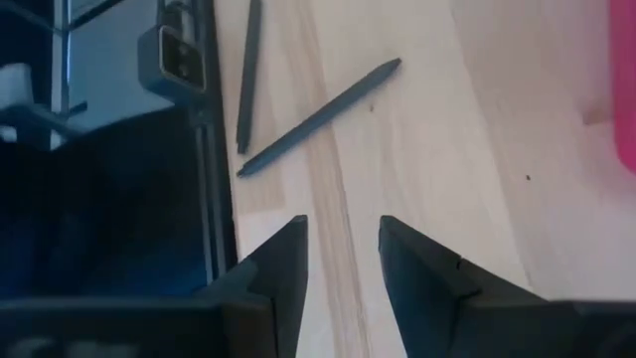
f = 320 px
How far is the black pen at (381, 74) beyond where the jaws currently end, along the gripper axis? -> 14.0 cm
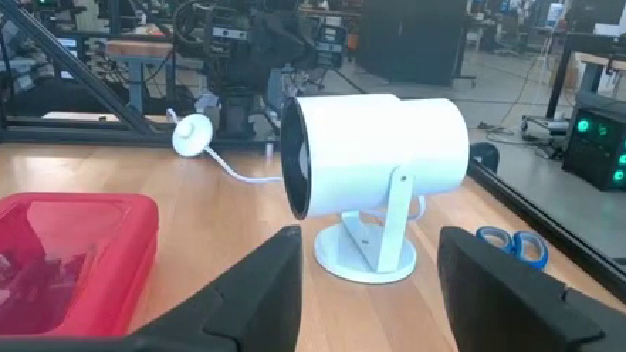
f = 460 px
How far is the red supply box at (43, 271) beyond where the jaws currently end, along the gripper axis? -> 22.5 cm
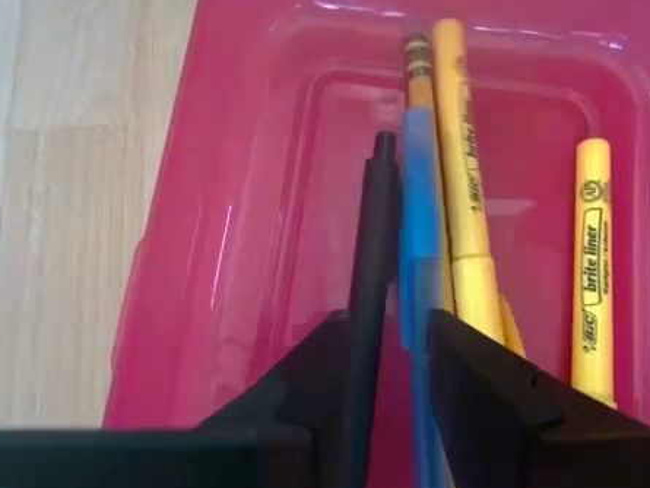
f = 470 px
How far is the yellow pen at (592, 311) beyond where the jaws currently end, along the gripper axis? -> 2.4 cm
